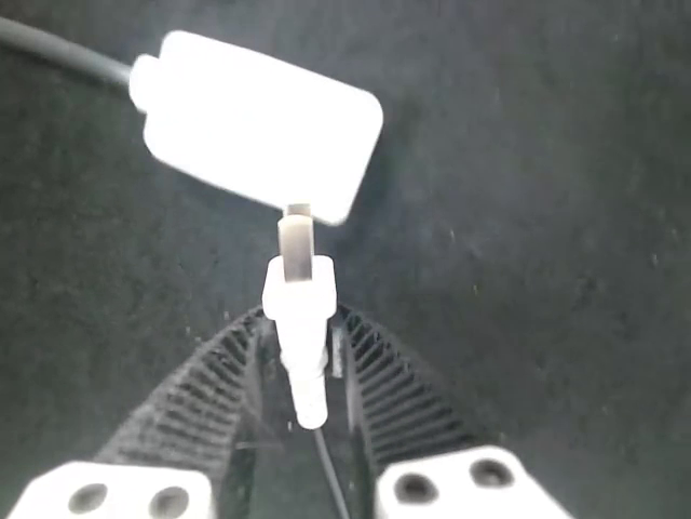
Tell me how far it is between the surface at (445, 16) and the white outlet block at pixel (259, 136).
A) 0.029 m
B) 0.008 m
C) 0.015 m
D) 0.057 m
D
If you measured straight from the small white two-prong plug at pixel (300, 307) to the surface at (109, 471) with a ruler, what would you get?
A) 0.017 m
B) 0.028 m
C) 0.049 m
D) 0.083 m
C
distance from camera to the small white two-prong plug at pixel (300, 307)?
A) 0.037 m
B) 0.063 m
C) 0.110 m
C
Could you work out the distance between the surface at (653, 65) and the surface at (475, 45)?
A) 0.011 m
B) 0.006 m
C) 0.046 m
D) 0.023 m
C
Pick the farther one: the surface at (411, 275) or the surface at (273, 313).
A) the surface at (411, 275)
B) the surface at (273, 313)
A
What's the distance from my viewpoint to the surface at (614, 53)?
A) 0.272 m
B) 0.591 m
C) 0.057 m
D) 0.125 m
D
